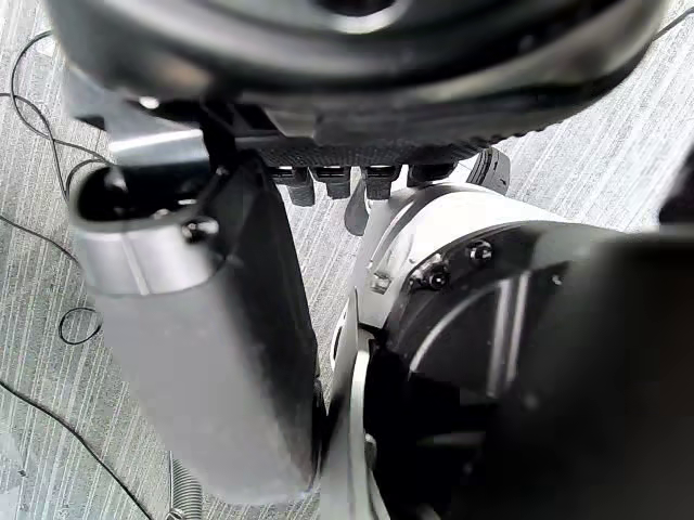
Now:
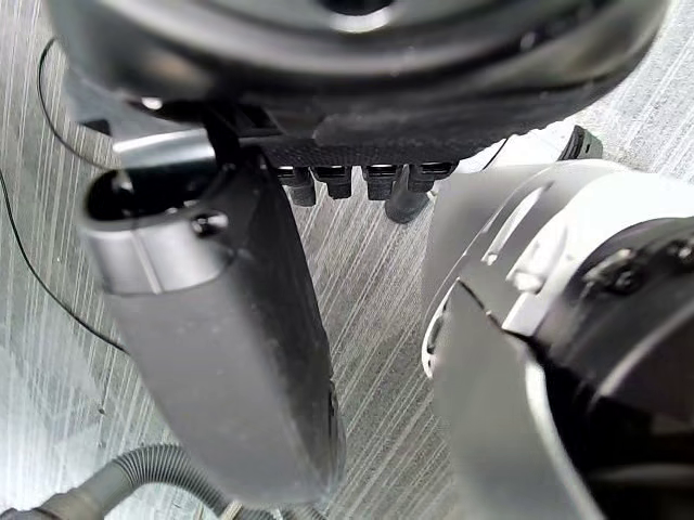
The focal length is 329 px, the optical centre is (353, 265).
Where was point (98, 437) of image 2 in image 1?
[19, 500]
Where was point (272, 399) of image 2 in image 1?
moved
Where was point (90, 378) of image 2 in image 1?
[10, 439]
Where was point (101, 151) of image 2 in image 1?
[25, 211]
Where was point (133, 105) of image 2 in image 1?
on the gripper
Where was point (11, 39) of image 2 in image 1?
out of view
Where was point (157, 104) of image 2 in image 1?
on the gripper
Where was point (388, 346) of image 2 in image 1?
hidden
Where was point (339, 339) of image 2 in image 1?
hidden
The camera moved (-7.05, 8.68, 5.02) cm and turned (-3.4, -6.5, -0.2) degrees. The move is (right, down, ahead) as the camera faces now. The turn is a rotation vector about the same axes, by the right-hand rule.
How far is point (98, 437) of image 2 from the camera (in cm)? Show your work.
In image 1: (19, 500)
Lens distortion: too large to triangulate
Depth by eye ≈ 98.0 cm
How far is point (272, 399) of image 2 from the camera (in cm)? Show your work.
In image 1: it moved, so can't triangulate
Depth by eye ≈ 6.1 cm
